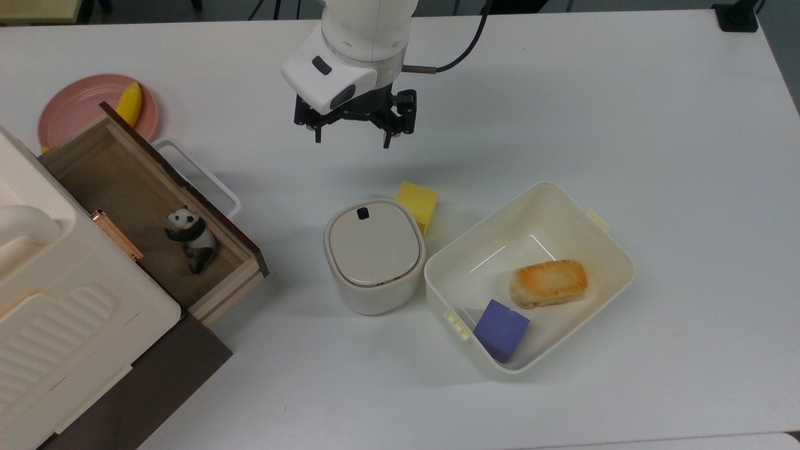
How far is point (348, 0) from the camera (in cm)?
46.2
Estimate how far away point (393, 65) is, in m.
0.55
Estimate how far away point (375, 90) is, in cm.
58.7
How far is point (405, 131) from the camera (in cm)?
70.1
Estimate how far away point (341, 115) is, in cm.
65.8
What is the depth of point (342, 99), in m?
0.55
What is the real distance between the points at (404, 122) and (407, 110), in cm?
2.7
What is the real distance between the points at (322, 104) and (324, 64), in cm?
3.9
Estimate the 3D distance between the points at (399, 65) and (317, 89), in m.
0.09
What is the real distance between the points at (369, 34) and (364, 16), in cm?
2.4
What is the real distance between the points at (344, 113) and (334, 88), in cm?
12.1
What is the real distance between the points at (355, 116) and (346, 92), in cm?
12.8
